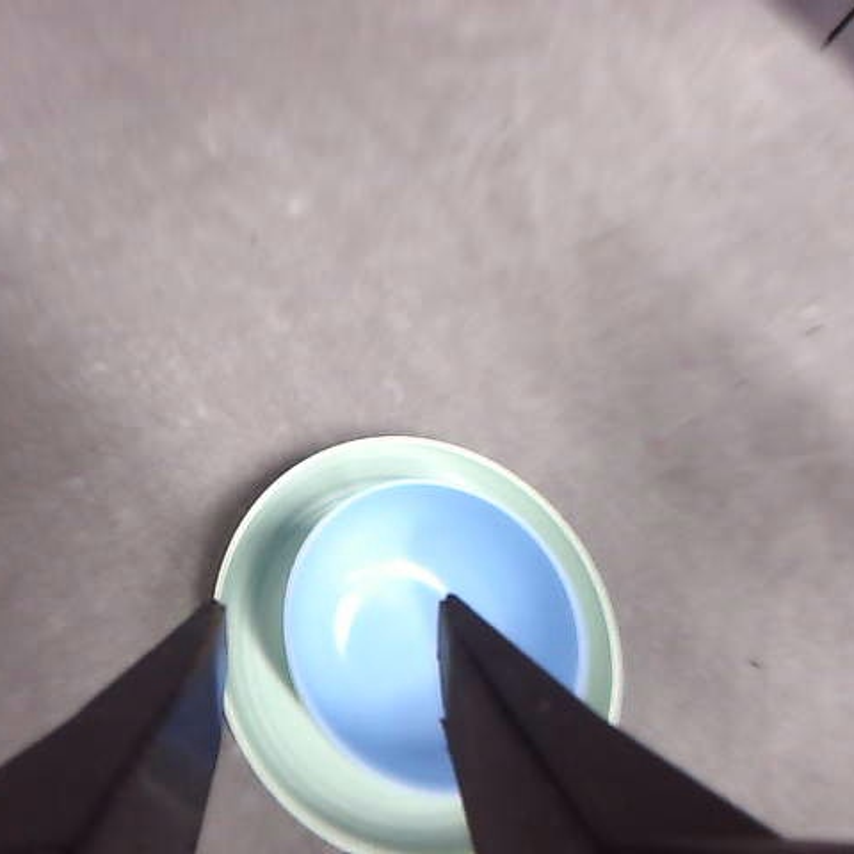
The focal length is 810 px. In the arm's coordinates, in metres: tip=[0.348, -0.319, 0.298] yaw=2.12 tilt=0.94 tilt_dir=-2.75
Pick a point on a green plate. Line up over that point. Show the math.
Green plate: pixel (260, 589)
Going straight down, the gripper lands at: (209, 831)
Error right in the image ≈ 0.015 m
Error up in the image ≈ 0.102 m
Image right, in the arm's axes = (cos(yaw), sin(yaw)) = (cos(2.12), sin(2.12)) = (-0.522, 0.853)
Image up, in the arm's axes = (-sin(yaw), cos(yaw)) = (-0.853, -0.522)
Move = error right × image right + error up × image up = 0.015 × (-0.522, 0.853) + 0.102 × (-0.853, -0.522) = (-0.095, -0.040) m
Goal = tip + move = (0.348, -0.319) + (-0.095, -0.040) = (0.253, -0.359) m
Distance to move = √((-0.095)² + (-0.040)²) = 0.103 m
Lined up before the move (within 0.02 m)? 0.103 ≥ 0.02, so no
